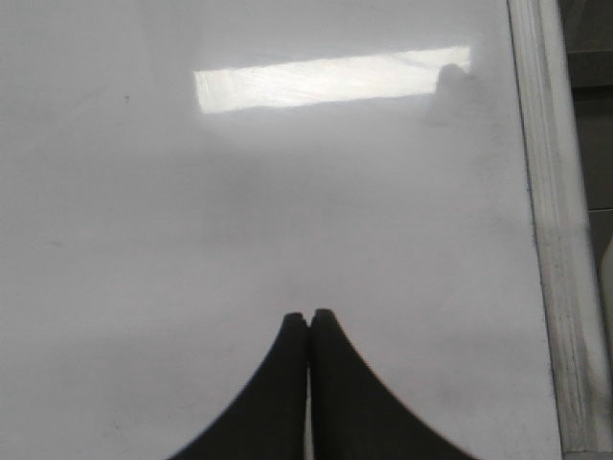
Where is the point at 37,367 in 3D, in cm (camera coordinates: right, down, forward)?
(-11.0, 6.0, 19.1)

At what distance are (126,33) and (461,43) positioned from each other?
14.2 centimetres

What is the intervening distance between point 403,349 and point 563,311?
0.209 feet

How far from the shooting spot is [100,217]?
19.4cm

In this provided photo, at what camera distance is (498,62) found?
0.199 metres

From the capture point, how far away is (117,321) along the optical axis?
7.53 inches

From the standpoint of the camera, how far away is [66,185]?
19.5cm

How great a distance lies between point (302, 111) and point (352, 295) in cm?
8.0

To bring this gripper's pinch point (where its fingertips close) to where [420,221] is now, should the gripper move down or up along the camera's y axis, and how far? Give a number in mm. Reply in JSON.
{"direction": "up", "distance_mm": 31}

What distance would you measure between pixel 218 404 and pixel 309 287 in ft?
0.193

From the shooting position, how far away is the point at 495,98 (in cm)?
19.8

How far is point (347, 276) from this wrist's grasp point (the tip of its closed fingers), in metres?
0.076

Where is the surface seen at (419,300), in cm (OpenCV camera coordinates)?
(4.4, 3.2, 19.0)

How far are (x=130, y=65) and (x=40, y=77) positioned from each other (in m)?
0.038

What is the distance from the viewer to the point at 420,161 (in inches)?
7.70

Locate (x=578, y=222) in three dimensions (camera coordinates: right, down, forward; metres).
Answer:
(0.107, 0.001, 0.188)

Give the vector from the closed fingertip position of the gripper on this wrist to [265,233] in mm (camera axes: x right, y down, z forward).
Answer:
(-19, -26, 77)

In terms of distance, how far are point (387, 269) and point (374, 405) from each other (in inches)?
4.71

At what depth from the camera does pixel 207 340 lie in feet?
0.624

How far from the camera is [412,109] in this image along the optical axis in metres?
0.198

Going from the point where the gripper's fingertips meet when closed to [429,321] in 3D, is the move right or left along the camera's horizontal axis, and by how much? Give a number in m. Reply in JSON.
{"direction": "right", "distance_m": 0.047}

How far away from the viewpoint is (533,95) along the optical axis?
0.648ft
